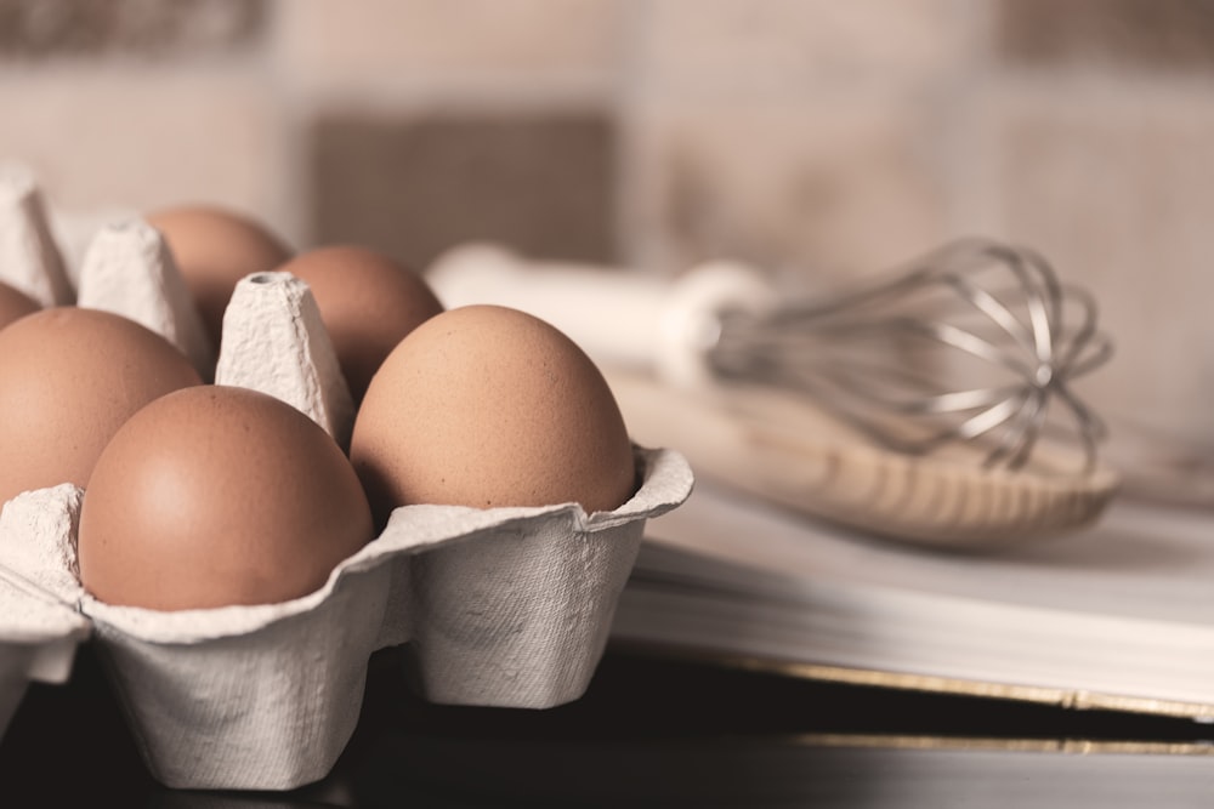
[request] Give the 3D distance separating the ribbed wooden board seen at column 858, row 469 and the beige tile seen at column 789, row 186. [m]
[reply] 0.244 m.
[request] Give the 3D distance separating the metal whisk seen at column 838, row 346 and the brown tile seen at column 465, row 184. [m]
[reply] 0.154 m.
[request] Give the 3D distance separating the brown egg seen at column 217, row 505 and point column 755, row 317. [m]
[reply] 0.229 m.
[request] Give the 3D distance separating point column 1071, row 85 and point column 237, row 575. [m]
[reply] 0.386 m.
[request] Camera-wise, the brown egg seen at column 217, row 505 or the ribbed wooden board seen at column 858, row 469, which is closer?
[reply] The brown egg.
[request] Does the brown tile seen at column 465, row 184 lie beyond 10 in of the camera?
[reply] Yes.
